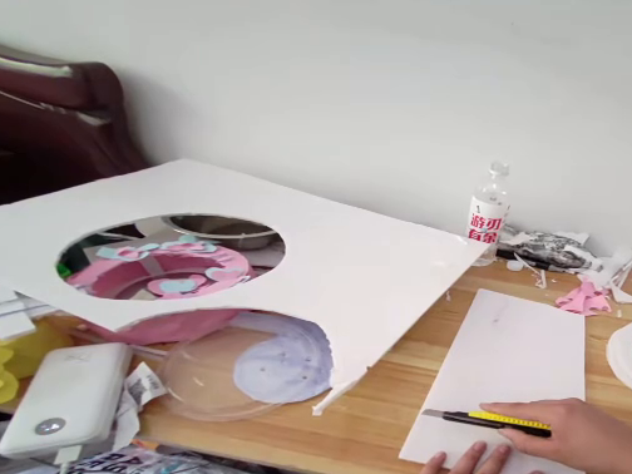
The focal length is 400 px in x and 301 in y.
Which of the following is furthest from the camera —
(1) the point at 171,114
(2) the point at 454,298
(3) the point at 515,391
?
(1) the point at 171,114

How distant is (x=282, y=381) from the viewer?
0.448 meters

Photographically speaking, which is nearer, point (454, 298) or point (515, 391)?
point (515, 391)

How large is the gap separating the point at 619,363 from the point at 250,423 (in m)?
0.445

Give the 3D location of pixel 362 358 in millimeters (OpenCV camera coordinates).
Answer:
(39, 160, 397)

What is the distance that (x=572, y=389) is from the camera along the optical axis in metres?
0.364

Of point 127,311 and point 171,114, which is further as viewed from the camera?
point 171,114

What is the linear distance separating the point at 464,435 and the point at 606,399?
188mm

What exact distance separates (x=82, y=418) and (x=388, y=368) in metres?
0.283

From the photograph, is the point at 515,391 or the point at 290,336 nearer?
the point at 515,391

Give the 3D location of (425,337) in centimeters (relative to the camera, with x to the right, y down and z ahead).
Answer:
(13.1, 16.7, 49.3)

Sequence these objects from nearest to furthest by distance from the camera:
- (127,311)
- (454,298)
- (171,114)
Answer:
1. (127,311)
2. (454,298)
3. (171,114)

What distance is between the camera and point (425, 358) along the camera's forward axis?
1.498 feet

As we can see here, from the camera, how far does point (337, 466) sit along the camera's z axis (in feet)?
1.111

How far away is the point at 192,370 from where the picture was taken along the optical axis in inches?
19.05

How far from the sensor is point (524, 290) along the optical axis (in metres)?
0.566

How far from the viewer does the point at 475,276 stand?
629mm

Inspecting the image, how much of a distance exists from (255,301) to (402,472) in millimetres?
295

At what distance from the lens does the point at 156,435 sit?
420 mm

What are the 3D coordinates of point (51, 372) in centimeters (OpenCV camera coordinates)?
(-25.0, 18.4, 48.1)

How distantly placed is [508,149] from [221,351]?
0.533 metres

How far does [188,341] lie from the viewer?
534 mm

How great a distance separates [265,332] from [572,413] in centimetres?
38.0
